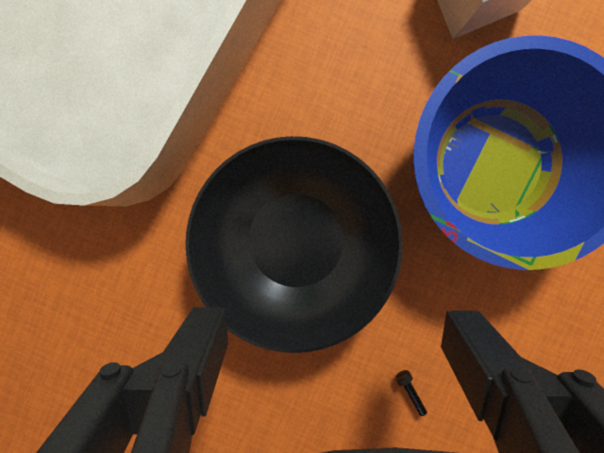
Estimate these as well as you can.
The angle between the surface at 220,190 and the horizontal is 62 deg.
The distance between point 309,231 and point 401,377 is 7.9 centimeters.
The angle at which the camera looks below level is 87 deg.
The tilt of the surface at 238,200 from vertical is 49 deg.
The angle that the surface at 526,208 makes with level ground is 52 deg.
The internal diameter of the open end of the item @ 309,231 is 8.3 centimeters.
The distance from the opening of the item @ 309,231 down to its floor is 2.7 centimeters.
